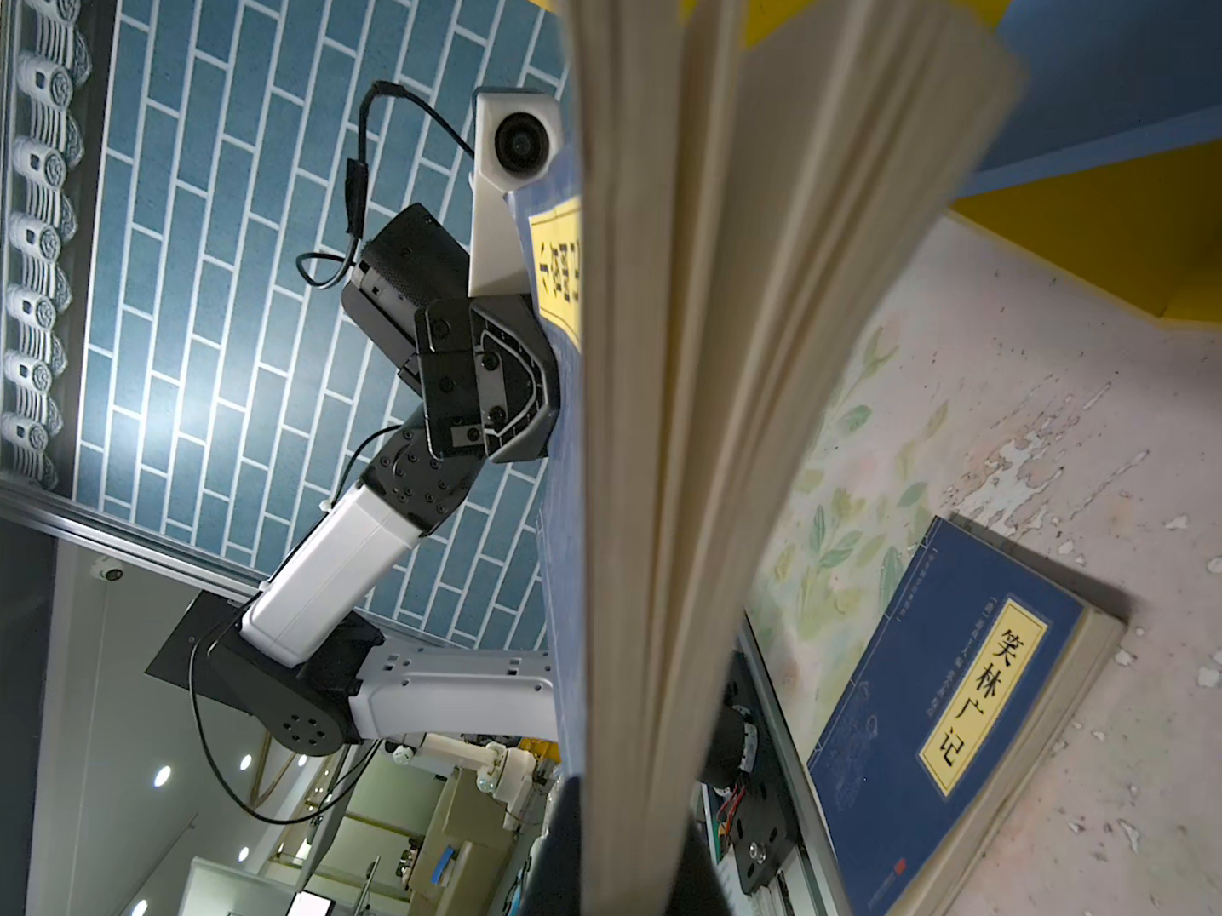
From the viewpoint of this photo, the book at (989, 649) is 28.7 centimetres away.
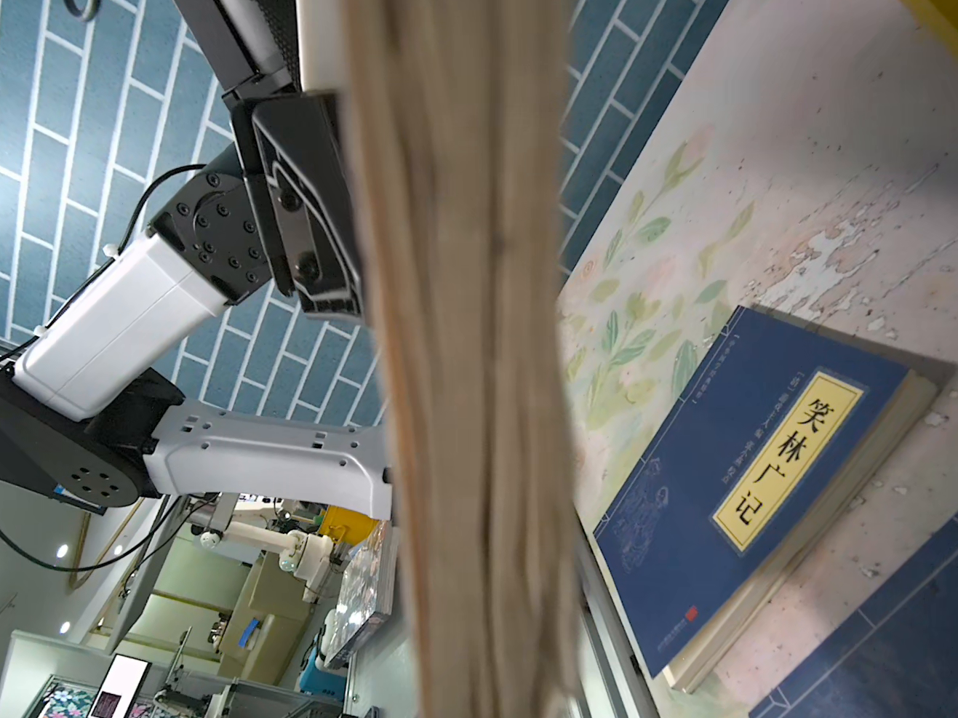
From the viewpoint of this photo, the book at (794, 408) is 25.7 centimetres away.
